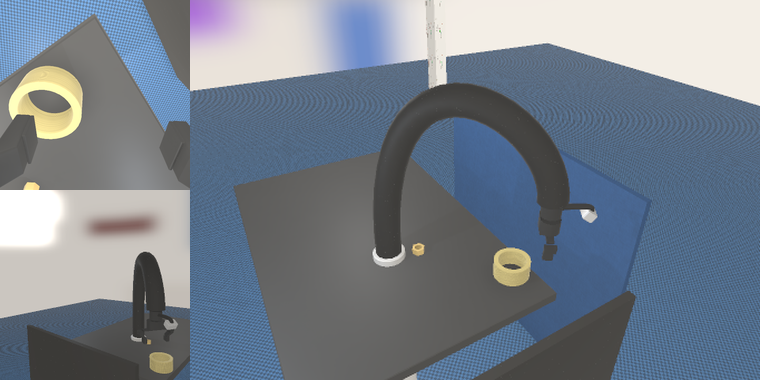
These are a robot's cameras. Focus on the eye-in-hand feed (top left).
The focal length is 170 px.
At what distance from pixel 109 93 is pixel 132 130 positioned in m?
0.09

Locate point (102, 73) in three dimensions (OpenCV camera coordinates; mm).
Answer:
(11, -32, 258)

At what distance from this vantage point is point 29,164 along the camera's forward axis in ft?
1.21

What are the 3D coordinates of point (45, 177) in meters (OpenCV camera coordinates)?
(-0.113, 0.189, 0.396)

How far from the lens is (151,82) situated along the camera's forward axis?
1085 mm

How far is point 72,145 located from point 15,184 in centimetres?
20.4

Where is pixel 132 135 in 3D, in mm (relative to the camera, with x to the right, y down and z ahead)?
(69, 74, 327)

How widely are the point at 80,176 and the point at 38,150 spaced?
0.12 m

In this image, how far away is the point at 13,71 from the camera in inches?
40.02

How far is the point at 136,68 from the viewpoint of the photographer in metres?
1.03

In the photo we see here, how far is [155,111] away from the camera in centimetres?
120.8

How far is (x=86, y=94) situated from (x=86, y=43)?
0.08 metres

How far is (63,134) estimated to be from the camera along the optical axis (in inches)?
10.10

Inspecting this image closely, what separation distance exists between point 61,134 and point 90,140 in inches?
3.58

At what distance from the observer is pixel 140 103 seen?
28.8 centimetres

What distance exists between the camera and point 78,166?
376 mm

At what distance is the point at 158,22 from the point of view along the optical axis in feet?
2.57
